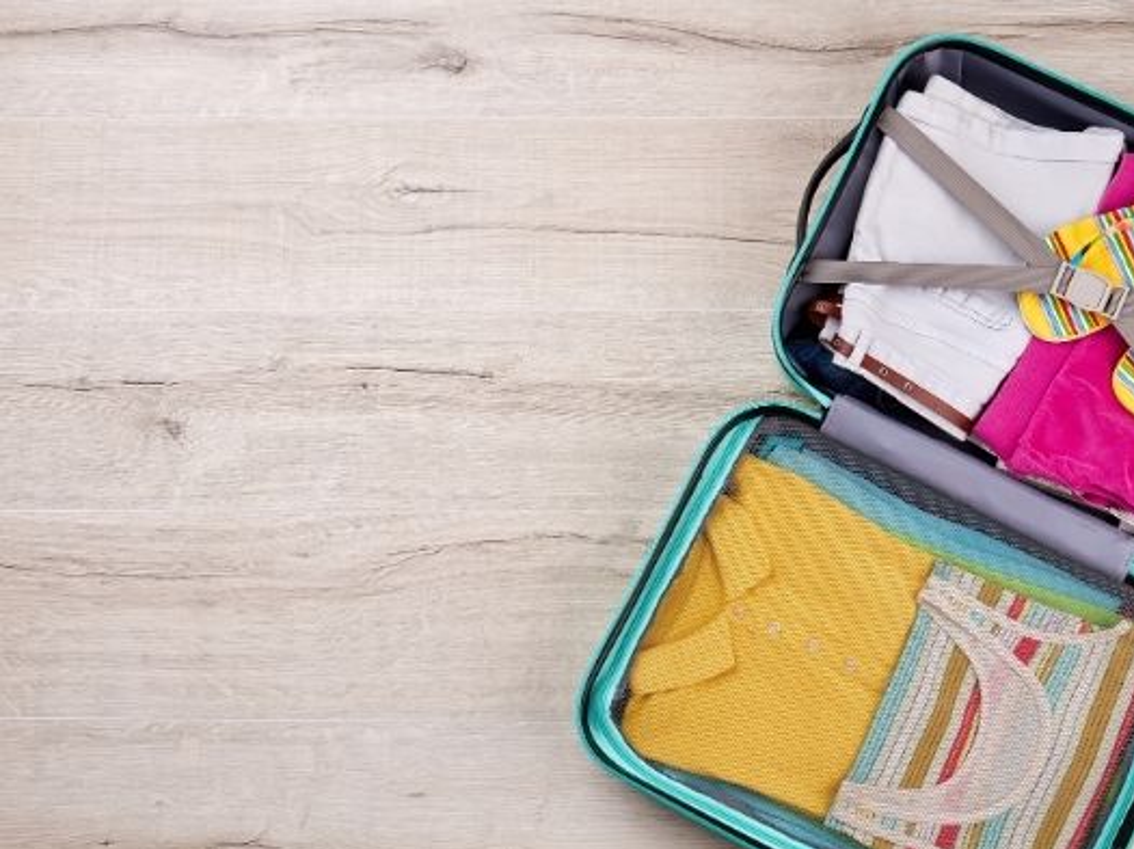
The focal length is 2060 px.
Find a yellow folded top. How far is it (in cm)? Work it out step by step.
Location: (774, 642)
Endpoints: (718, 776), (834, 500)
Span in the image = √((834 − 718)² + (776 − 500)²) = 299 px
Actual span ≈ 28.1 cm
Distance from the camera = focal length × actual span ÷ span in the image = 2060 × 28.1 ÷ 299 = 193.6 cm
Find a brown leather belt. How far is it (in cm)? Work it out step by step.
Location: (903, 385)
Endpoints: (828, 342), (970, 428)
Span in the image = √((970 − 828)² + (428 − 342)²) = 166 px
Actual span ≈ 15.8 cm
Distance from the camera = focal length × actual span ÷ span in the image = 2060 × 15.8 ÷ 166 = 196.1 cm
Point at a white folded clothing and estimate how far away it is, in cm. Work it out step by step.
Location: (938, 227)
Endpoints: (895, 392), (1016, 119)
Span in the image = √((1016 − 895)² + (392 − 119)²) = 299 px
Actual span ≈ 28.1 cm
Distance from the camera = focal length × actual span ÷ span in the image = 2060 × 28.1 ÷ 299 = 193.6 cm
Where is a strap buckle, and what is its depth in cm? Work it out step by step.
Location: (1089, 290)
Endpoints: (1055, 277), (1124, 305)
Span in the image = √((1124 − 1055)² + (305 − 277)²) = 74 px
Actual span ≈ 6.8 cm
Distance from the camera = focal length × actual span ÷ span in the image = 2060 × 6.8 ÷ 74 = 189.3 cm
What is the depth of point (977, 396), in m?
1.94
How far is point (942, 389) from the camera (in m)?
1.94
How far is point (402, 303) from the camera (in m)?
2.13
